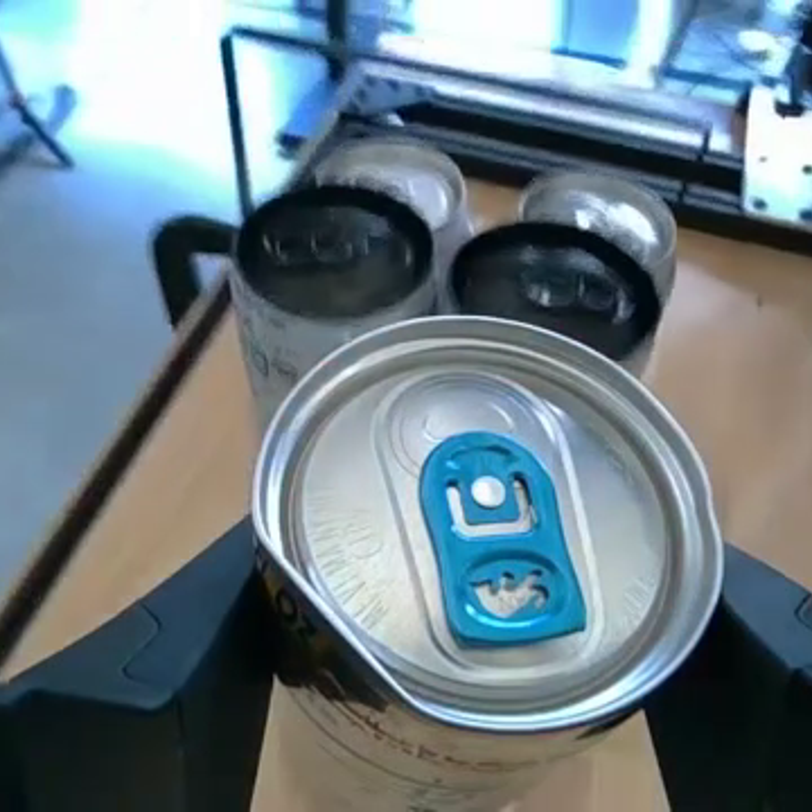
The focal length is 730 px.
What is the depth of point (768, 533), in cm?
36.7
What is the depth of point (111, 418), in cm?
139.9
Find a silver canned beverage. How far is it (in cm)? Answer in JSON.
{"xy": [490, 544], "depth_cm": 7.9}
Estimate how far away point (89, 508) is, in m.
0.33
